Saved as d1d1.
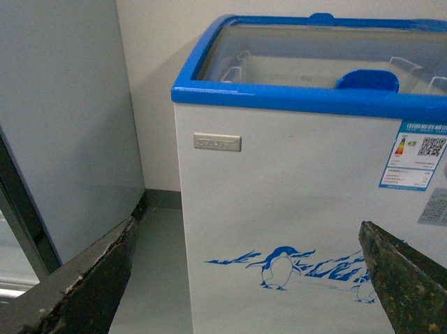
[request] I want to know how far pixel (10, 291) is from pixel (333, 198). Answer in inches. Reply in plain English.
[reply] They're about 34.0 in apart.
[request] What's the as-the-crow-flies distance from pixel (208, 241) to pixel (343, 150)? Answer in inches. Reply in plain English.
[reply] roughly 11.2 in
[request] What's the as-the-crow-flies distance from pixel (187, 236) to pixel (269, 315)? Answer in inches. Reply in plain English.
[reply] I'd say 10.8 in.
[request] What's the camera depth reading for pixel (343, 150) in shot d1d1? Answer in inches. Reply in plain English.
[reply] 15.0 in, roughly.
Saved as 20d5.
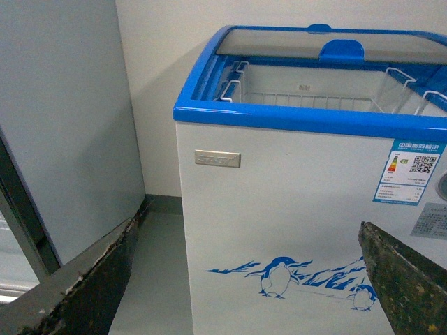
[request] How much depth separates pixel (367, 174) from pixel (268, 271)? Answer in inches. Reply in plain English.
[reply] Pixel (268, 271) is farther by 5.5 in.
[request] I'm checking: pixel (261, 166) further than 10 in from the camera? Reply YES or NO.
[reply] YES
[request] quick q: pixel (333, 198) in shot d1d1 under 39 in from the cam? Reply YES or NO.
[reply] YES
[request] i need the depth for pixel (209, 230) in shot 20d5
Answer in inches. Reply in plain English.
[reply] Maybe 19.7 in.
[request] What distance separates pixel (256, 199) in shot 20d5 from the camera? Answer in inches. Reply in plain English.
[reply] Pixel (256, 199) in shot 20d5 sits about 17.6 in away.
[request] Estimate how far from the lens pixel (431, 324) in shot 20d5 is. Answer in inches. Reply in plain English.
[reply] Somewhere near 2.8 in.
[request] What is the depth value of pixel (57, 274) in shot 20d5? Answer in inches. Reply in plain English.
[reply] Roughly 2.7 in from the viewpoint.
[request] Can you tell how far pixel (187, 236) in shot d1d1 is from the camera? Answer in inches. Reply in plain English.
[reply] Depth: 20.5 in.
